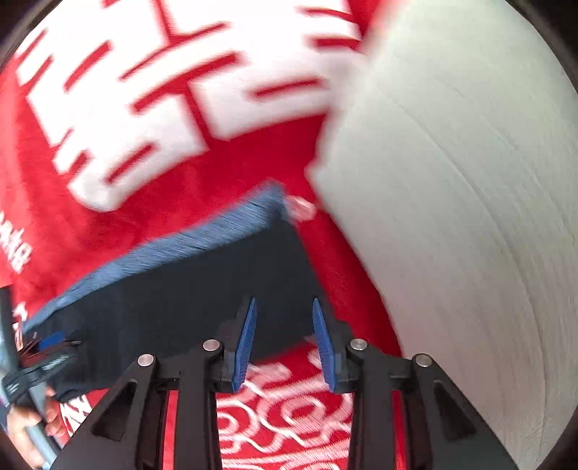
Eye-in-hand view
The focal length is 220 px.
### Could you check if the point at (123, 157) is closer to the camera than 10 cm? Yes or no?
no

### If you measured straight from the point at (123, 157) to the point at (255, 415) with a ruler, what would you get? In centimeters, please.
Looks like 27.9 cm.

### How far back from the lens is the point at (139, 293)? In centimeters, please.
21.5 cm or so.

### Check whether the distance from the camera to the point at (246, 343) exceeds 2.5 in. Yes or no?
yes

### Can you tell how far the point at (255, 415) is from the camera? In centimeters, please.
About 15.7 cm from the camera.

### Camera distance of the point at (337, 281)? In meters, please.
Looks like 0.216 m.

